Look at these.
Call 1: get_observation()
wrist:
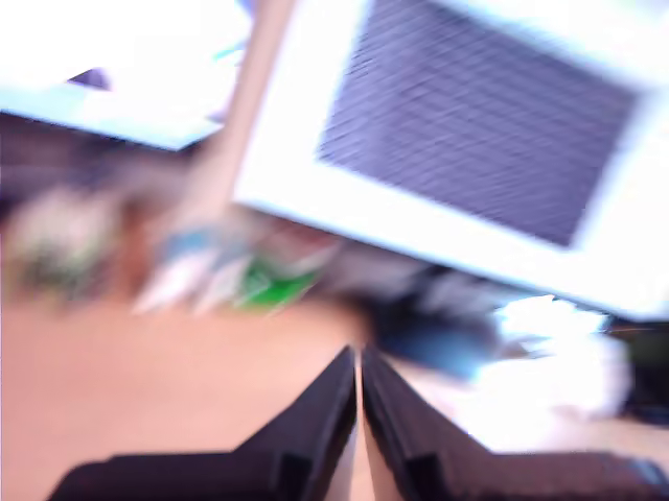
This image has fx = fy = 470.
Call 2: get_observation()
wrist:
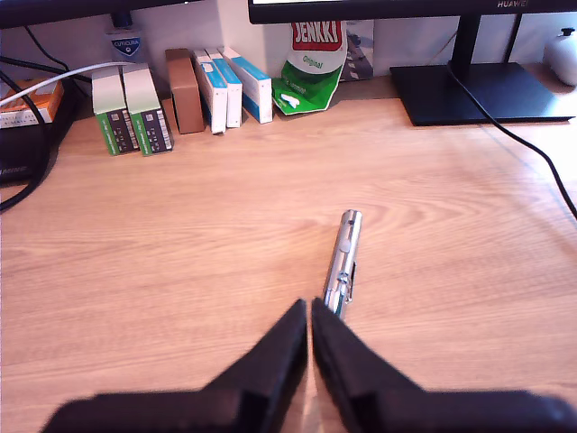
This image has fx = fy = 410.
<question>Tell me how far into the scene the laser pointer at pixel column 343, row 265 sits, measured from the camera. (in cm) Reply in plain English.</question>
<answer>The camera is 28.7 cm from the laser pointer at pixel column 343, row 265.</answer>
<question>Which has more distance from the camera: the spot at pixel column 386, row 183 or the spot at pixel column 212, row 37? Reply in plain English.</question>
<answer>That's the spot at pixel column 212, row 37.</answer>
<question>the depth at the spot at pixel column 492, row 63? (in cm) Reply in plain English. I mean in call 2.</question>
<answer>It's 60.3 cm away.</answer>
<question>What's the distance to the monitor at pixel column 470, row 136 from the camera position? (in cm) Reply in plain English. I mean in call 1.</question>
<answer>49.4 cm, roughly.</answer>
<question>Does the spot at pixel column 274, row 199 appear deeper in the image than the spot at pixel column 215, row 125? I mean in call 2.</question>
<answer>no</answer>
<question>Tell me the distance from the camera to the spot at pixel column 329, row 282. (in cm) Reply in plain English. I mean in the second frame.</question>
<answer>Around 27.9 cm.</answer>
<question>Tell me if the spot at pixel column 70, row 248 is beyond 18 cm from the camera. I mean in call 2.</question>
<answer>yes</answer>
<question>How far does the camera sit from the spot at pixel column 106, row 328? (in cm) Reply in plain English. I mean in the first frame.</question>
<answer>It's about 38.9 cm away.</answer>
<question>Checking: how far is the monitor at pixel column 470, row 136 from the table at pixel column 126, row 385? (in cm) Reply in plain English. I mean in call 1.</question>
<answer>Estimated: 39.2 cm.</answer>
